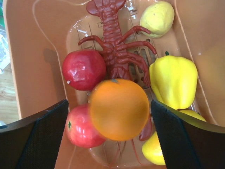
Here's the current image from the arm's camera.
In the approach direction, what's the distance between the fingertips and the yellow pepper located at (173, 81) in mm? A rough figure will do.
58 mm

Would the bin located at (35, 70) remain out ahead of the end effector after it moves 100 mm forward?
No

is the orange fruit located at (119, 109) left of the jaws
No

How deep is the red toy lobster located at (112, 31) relative to the fingertips, in the gripper's pointing direction in mm? A rough figure will do.
170 mm

Which side of the fingers is the bin located at (35, 70) on, and how far over in mm? A rough figure will do.
122 mm left

Advance the TCP 90 mm along its approach direction: would it remain short of the lemon located at (157, 18)?
Yes

